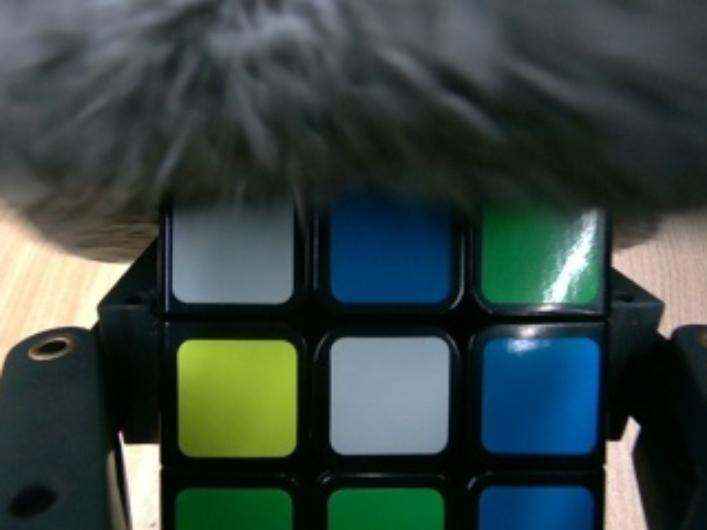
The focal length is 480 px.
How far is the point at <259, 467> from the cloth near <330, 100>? roughly 5.2 cm
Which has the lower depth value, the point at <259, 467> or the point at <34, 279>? the point at <259, 467>
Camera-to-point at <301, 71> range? roughly 6.1 cm
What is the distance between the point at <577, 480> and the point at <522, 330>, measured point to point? roughly 2.3 cm
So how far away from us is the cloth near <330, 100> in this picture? roughly 6.0 cm
